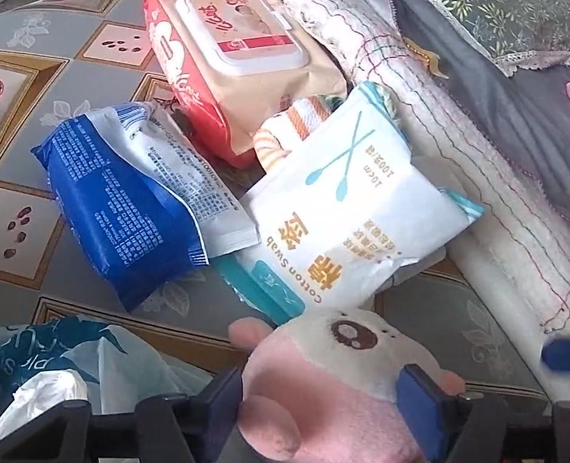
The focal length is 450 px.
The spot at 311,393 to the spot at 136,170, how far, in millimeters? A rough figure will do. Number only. 150
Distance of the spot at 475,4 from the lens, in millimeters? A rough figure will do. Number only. 463
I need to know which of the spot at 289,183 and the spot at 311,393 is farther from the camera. spot at 289,183
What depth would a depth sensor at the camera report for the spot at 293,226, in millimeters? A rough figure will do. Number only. 231
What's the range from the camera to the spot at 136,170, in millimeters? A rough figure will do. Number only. 227
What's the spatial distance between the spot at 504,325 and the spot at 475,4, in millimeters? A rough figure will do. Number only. 392
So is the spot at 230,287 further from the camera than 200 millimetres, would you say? yep
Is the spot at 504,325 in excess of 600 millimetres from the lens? nope
